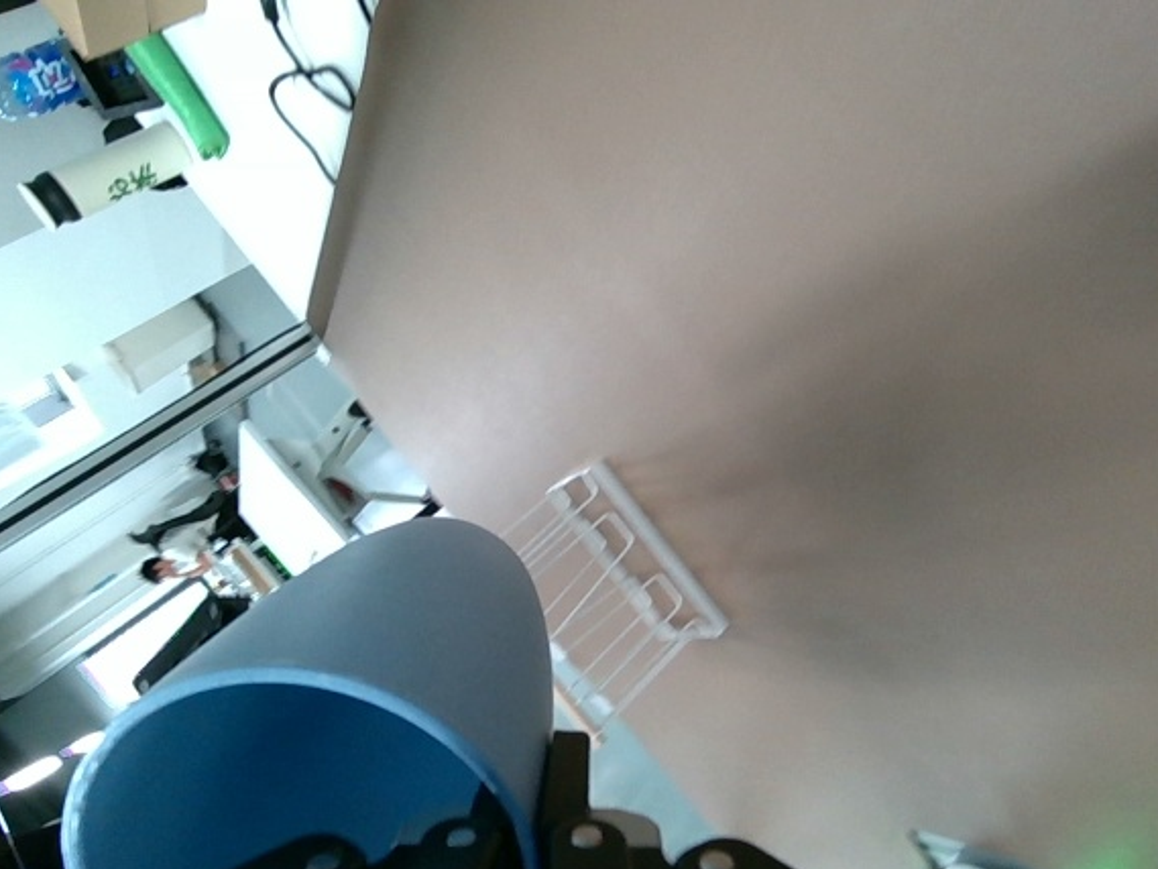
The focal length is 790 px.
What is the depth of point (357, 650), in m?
0.122
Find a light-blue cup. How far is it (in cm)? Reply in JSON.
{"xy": [383, 686], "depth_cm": 11.6}
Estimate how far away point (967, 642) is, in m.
0.592
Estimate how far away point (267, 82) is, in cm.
82.3
